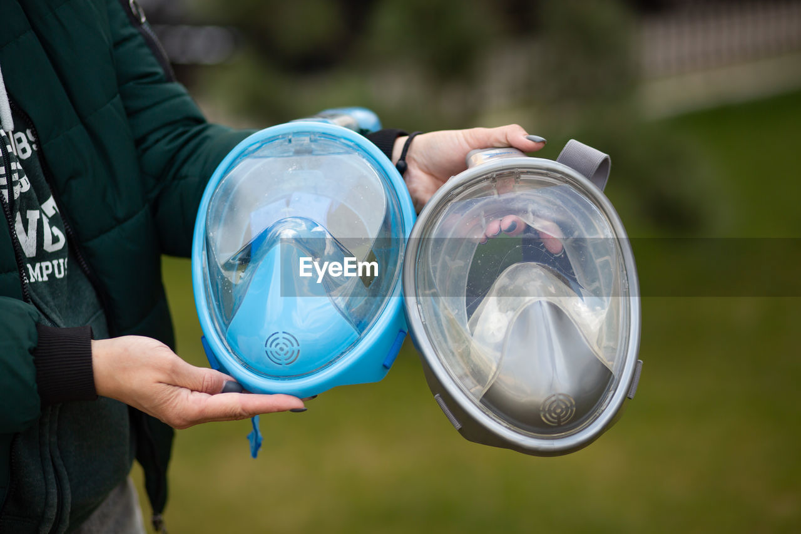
In the real world, how long is the mask nose pocket @ (539,350)?
Answer: Around 13.8 cm
Can I get the width of the blue snorkel mask @ (303,257)?
Answer: Around 18.1 cm
Does the width of the gray snorkel mask @ (525,302) exceed 30 cm? Return a boolean.
Answer: False
Please work out how wide the mask nose pocket @ (539,350) is.
Answer: Around 9.6 cm
